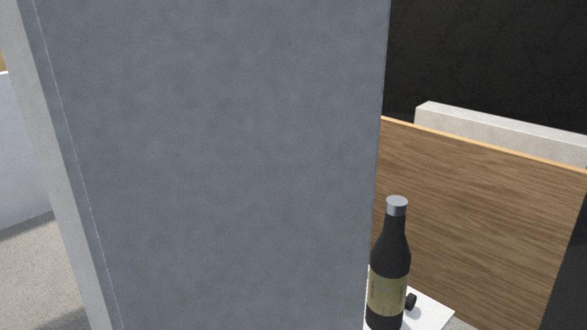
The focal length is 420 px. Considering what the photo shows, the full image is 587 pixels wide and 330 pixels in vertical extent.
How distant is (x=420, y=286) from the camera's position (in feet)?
3.906

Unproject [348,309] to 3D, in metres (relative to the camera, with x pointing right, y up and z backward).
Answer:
(0.070, -0.186, -0.536)

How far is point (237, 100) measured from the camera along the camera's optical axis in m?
0.323

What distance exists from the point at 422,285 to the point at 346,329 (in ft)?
2.327

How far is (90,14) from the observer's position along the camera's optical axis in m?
0.241

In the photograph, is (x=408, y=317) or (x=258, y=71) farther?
(x=408, y=317)

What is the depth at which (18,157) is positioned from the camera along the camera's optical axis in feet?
3.008

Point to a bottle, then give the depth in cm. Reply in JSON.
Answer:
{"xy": [389, 270], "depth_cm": 60.2}

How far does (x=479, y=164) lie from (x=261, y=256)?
0.714 meters

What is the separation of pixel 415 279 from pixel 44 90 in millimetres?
1135

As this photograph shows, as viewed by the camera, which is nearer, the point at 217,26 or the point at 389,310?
the point at 217,26

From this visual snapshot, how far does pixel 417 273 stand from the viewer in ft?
3.874

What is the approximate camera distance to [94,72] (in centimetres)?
25.3

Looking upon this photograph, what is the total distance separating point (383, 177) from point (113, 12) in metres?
0.976

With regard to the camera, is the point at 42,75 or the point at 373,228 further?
the point at 373,228

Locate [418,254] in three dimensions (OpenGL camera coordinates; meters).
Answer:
(0.347, -0.249, -1.156)

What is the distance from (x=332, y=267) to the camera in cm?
48.1

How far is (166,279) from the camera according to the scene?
1.118 feet
